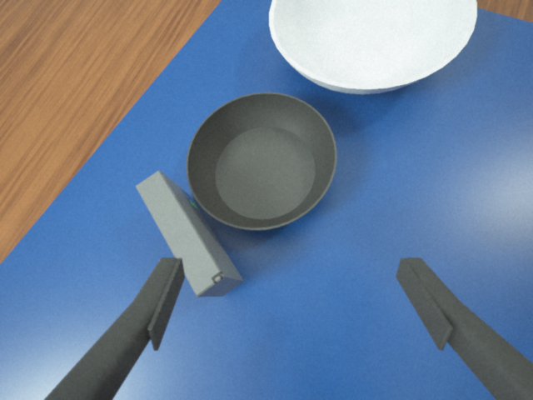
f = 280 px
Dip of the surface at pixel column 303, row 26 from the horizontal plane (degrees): 42
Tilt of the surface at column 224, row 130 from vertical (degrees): 32
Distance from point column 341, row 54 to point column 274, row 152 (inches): 4.0
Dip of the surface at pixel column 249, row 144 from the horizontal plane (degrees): 0
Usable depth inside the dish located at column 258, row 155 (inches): 0.9
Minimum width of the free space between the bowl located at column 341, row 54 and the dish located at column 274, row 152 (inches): 0.6
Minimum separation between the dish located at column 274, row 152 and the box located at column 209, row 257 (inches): 0.2
